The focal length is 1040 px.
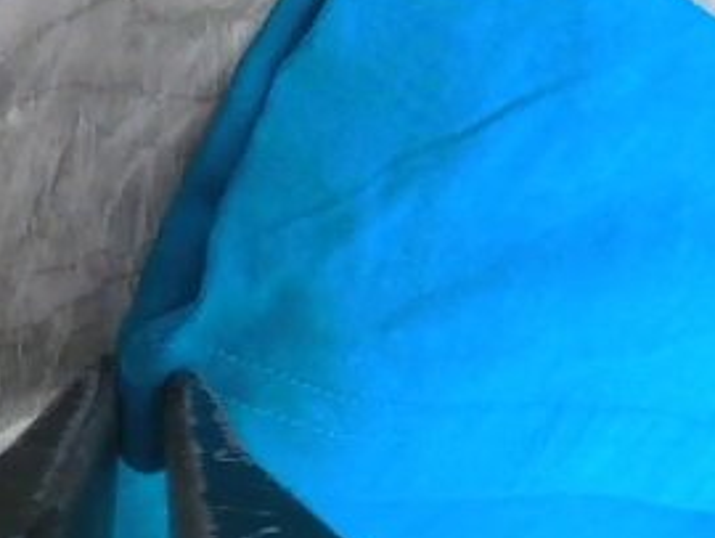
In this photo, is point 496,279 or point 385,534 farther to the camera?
point 385,534

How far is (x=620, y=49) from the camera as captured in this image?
0.163m

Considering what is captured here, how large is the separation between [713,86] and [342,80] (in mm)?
67

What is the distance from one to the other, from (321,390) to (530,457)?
0.052 m

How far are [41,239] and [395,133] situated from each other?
2.08 inches

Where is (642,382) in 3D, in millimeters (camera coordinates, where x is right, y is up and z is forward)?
(52, -21, 205)

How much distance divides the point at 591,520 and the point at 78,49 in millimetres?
149

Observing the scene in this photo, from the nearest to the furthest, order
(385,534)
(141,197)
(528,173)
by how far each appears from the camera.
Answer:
(141,197)
(528,173)
(385,534)

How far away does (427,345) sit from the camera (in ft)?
0.570

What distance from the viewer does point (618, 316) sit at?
192 mm

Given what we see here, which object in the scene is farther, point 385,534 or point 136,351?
point 385,534

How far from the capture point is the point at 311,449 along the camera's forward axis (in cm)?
17.5

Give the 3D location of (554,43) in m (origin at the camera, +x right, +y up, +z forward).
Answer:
(0.028, 0.033, 0.157)

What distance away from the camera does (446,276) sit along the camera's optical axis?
6.67 inches

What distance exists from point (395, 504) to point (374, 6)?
0.093 m

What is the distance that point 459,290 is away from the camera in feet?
0.564

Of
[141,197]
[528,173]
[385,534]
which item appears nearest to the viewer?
[141,197]

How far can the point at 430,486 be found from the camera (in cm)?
19.3

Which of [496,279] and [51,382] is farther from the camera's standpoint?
[496,279]

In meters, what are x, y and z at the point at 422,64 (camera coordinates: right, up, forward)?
(0.009, 0.029, 0.149)

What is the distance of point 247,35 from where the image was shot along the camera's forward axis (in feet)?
0.450

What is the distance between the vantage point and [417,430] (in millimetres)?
183

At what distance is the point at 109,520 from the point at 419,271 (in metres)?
0.061
